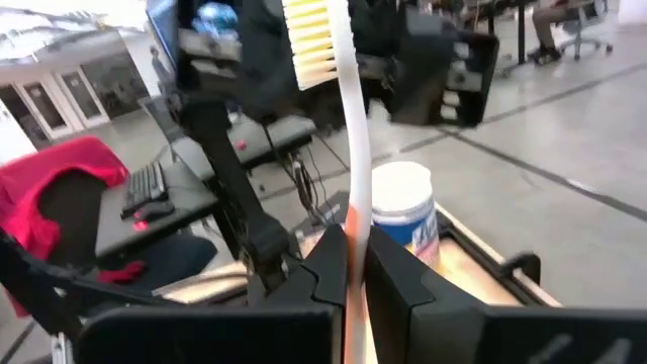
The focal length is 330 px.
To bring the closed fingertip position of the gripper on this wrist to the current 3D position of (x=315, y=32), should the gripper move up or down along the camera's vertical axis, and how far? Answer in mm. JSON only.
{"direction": "up", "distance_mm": 66}

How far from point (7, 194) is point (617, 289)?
251.7 centimetres

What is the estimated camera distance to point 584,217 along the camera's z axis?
1850mm

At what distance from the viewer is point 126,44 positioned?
4.745 metres

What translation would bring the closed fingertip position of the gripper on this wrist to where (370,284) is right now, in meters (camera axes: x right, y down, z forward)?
(0.002, 0.009, -0.022)

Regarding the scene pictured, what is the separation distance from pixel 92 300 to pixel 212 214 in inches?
19.74

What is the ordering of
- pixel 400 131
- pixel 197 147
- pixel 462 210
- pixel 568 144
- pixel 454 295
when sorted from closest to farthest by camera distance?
pixel 454 295
pixel 197 147
pixel 462 210
pixel 568 144
pixel 400 131

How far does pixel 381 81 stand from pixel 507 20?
6317mm

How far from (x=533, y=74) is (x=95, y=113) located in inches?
245.89

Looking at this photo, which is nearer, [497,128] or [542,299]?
[542,299]

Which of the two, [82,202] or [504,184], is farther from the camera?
[504,184]

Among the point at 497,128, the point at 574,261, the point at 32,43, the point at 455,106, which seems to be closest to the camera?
the point at 455,106

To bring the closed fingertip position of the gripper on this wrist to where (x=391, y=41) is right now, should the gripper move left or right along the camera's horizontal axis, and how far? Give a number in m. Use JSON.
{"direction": "right", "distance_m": 0.030}

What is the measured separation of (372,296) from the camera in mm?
85

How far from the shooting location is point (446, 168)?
2.771 metres

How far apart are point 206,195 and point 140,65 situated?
491.0 centimetres

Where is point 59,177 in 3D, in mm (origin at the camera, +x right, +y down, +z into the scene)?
(-1098, -23, 1345)

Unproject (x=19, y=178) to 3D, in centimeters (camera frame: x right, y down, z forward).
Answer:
(-117.8, -1.7, 125.7)

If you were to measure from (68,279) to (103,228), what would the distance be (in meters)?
0.564

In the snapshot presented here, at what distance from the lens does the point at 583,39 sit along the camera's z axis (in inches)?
174.91

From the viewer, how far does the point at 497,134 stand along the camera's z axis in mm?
3058

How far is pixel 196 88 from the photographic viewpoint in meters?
0.195

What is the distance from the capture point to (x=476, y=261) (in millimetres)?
607

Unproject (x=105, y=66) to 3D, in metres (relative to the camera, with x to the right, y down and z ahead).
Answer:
(-3.182, -1.700, 4.730)

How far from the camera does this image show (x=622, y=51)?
4.135 m

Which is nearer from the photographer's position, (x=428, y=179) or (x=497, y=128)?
(x=428, y=179)

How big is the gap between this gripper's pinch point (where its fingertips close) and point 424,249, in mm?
449
